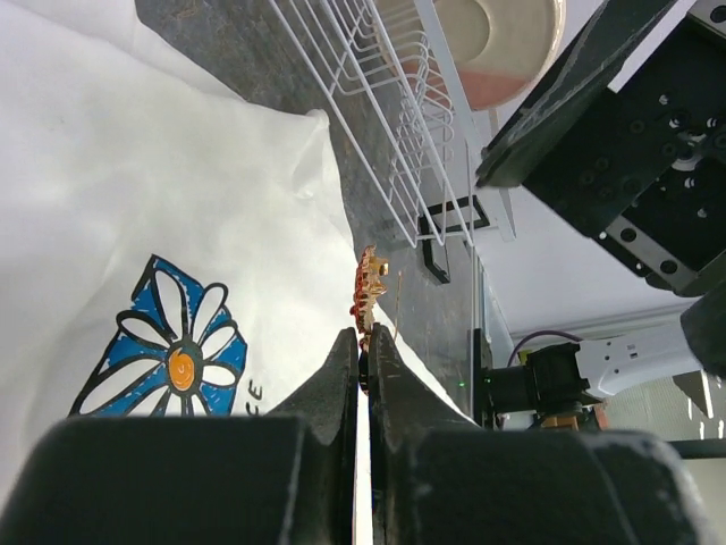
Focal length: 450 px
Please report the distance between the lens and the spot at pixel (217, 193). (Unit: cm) 21.3 centimeters
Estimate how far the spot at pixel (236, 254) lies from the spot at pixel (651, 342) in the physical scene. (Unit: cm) 47.9 centimeters
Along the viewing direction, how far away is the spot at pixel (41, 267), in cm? 13.6 centimeters
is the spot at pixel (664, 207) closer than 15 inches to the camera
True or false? true
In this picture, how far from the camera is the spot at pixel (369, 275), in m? 0.135 meters
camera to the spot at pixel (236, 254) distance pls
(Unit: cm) 22.1 centimeters
